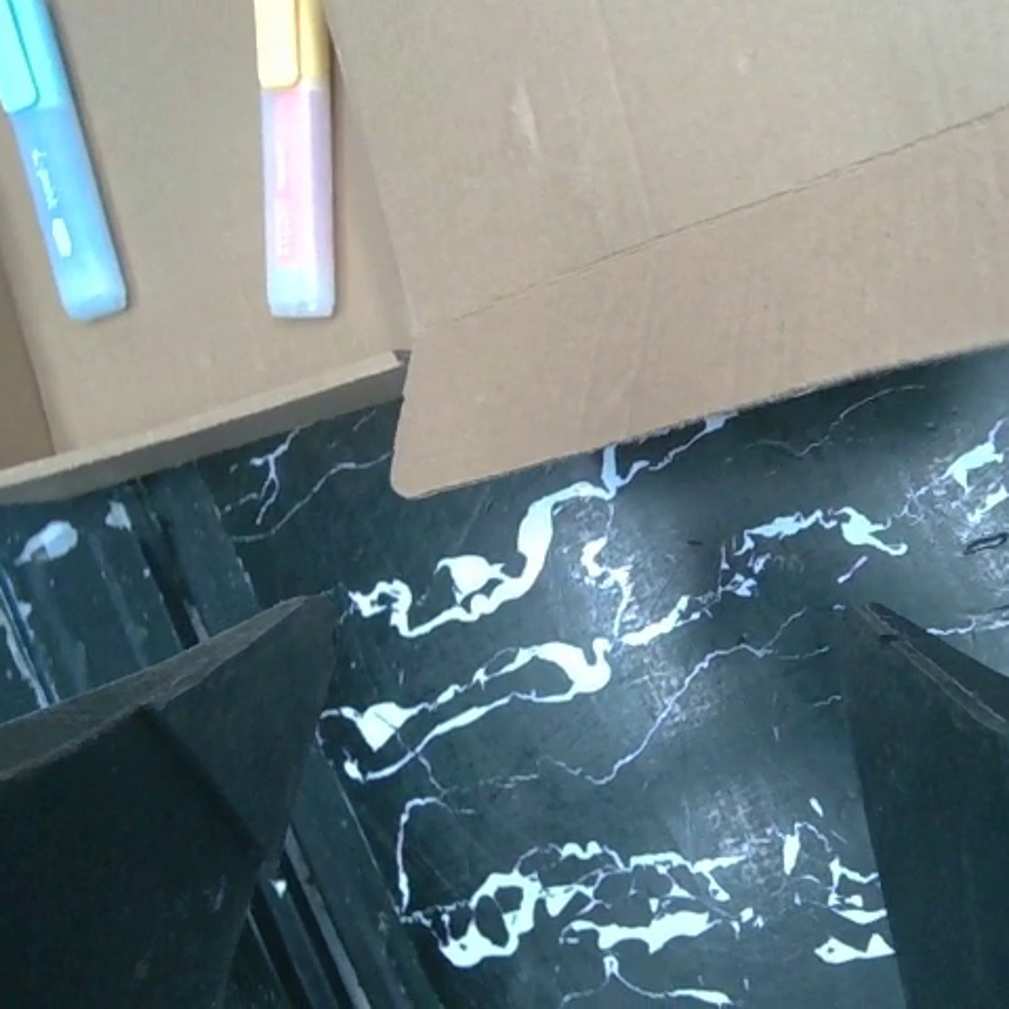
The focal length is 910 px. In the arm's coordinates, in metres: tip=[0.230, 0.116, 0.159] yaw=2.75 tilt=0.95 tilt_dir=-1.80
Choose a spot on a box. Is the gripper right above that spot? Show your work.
Box: at (713, 204)
Going straight down, the gripper lands at: (698, 593)
Error right in the image: about 0.018 m
Error up in the image: about 0.087 m
Image right, in the arm's axes = (cos(yaw), sin(yaw)) = (cos(2.75), sin(2.75)) = (-0.924, 0.382)
Image up, in the arm's axes = (-sin(yaw), cos(yaw)) = (-0.382, -0.924)
Move = error right * image right + error up * image up = 0.018 * (-0.924, 0.382) + 0.087 * (-0.382, -0.924) = (-0.050, -0.074) m
Goal = tip + move = (0.230, 0.116) + (-0.050, -0.074) = (0.180, 0.042) m
Distance to move = sqrt((-0.050)^2 + (-0.074)^2) = 0.089 m
Lined up (within 0.02 m)? 0.089 >= 0.02, so no
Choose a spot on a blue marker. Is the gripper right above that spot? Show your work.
Blue marker: at (83, 204)
Going straight down, the gripper lands at: (698, 593)
Error right in the image: about -0.224 m
Error up in the image: about 0.143 m
Image right, in the arm's axes = (cos(yaw), sin(yaw)) = (cos(2.75), sin(2.75)) = (-0.924, 0.382)
Image up, in the arm's axes = (-sin(yaw), cos(yaw)) = (-0.382, -0.924)
Move = error right * image right + error up * image up = -0.224 * (-0.924, 0.382) + 0.143 * (-0.382, -0.924) = (0.152, -0.218) m
Goal = tip + move = (0.230, 0.116) + (0.152, -0.218) = (0.382, -0.102) m
Distance to move = sqrt(0.152^2 + (-0.218)^2) = 0.266 m
Lined up (within 0.02 m)? 0.266 >= 0.02, so no
